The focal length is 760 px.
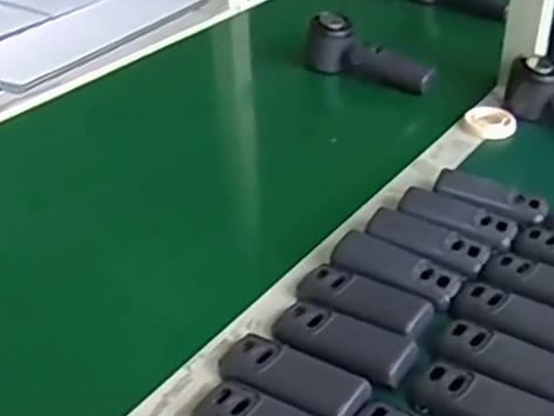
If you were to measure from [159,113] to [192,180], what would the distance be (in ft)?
0.398

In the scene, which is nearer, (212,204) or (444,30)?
(444,30)

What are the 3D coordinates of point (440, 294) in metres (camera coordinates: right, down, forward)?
(0.125, 0.066, 0.575)

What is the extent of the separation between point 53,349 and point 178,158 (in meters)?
0.392

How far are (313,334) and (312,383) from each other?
0.047m

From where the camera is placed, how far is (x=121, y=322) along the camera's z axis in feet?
4.457

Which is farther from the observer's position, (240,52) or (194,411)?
(240,52)

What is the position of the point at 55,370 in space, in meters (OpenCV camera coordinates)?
(-0.373, 0.278, 1.345)

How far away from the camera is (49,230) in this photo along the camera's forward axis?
1.287m

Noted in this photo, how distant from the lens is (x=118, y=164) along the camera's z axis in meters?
1.265

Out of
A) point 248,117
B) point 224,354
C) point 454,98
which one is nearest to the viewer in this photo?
point 224,354

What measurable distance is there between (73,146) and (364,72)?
1.767ft

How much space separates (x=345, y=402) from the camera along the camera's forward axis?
481 millimetres

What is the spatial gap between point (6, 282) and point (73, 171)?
0.693ft

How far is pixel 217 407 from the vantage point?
492mm

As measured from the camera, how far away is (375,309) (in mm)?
561

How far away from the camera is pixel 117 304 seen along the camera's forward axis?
1.351 metres

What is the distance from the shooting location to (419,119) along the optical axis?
1.115 metres

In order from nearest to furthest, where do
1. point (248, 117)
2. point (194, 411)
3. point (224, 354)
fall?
point (194, 411) < point (224, 354) < point (248, 117)

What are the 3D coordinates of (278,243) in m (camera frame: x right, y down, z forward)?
(0.003, 0.061, 1.321)

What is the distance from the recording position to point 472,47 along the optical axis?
3.333 feet

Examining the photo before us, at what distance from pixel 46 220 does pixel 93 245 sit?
82mm

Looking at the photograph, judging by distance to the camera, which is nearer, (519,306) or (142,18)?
(519,306)
